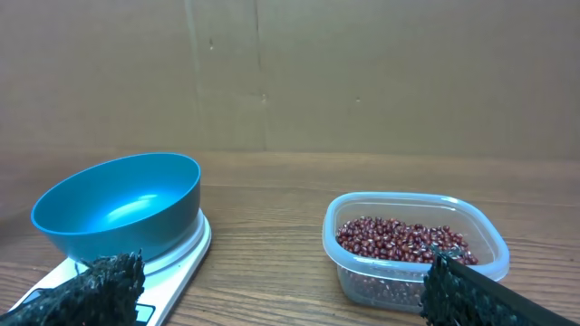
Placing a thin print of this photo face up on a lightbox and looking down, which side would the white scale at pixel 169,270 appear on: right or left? left
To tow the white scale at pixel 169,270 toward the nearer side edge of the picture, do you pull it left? yes
